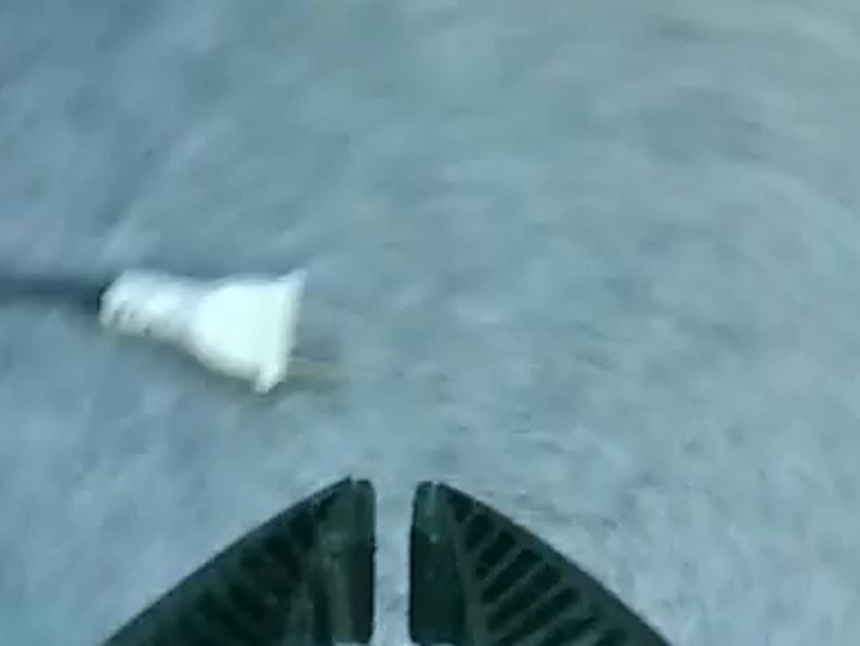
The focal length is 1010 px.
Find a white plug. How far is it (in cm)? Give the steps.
Pixel: (233, 321)
Edges: (118, 332), (294, 332)
Size in the image = 294 − 118 = 176 px
True size ≈ 3.8 cm
Depth = focal length × true size / size in the image = 1010 × 3.8 / 176 = 21.8 cm
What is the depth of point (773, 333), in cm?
24.5
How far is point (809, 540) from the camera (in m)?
0.251
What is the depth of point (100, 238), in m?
0.220
